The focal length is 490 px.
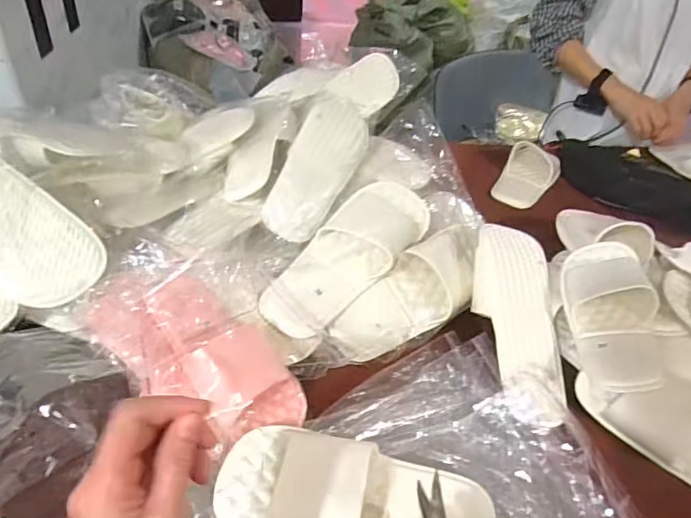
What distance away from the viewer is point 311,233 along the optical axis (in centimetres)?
66.9

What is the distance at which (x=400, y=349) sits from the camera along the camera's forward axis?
61.9cm

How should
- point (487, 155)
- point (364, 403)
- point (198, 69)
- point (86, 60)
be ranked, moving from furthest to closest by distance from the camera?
point (198, 69), point (86, 60), point (487, 155), point (364, 403)

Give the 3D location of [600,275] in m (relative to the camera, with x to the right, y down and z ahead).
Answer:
(0.336, 0.022, 0.649)

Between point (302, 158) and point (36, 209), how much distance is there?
331mm

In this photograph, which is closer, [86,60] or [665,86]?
[665,86]

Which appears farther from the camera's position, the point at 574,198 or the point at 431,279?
the point at 574,198

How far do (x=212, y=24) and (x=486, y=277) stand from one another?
2186 millimetres

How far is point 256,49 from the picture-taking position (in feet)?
7.858

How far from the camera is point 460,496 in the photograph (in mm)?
466

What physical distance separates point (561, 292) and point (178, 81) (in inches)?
29.50

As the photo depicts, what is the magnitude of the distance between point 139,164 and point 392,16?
7.368ft

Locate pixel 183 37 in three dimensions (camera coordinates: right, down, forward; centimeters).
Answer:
(-72.5, -99.1, 220.4)

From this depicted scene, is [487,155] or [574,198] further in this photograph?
[487,155]

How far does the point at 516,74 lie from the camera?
168.7cm

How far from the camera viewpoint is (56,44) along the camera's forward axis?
4.856ft

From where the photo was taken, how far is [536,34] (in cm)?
114.6

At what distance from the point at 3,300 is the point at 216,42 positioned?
196.7cm

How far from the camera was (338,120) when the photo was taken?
28.36 inches

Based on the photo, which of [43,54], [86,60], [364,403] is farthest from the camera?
[86,60]

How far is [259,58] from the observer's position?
2383 millimetres

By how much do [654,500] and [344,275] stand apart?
42.3 cm

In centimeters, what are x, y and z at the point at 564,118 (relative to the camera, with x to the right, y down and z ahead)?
(53.8, -34.6, 121.2)
